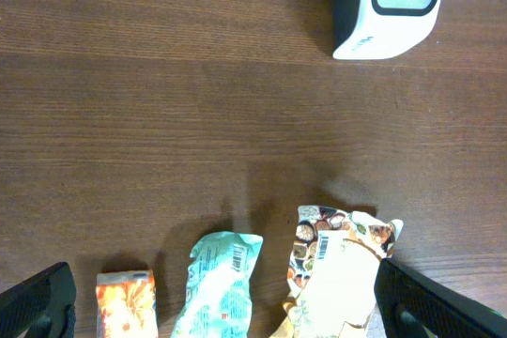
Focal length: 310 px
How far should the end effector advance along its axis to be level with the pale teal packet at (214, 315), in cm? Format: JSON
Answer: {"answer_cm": 12.6}
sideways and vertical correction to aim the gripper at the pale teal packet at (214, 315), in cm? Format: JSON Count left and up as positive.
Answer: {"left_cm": 1.2, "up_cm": -17.8}
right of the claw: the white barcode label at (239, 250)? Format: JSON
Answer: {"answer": true}
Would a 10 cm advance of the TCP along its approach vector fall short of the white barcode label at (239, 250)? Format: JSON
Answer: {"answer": true}
